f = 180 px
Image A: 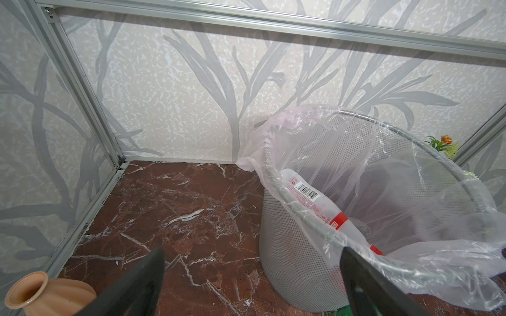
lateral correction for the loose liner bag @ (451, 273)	right
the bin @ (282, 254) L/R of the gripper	right
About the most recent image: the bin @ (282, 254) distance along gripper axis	122mm
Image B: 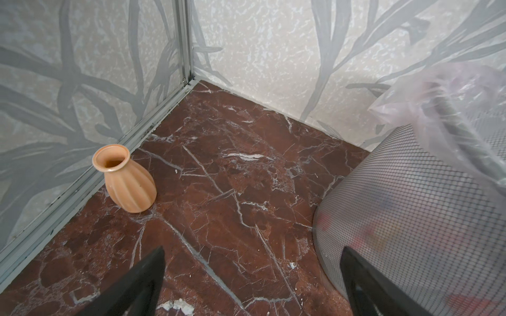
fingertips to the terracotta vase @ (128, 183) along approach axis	142mm
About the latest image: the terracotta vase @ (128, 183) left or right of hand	left
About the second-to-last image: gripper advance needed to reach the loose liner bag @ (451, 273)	23mm
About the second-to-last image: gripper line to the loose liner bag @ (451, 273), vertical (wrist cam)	down 52mm
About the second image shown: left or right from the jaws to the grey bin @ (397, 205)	right
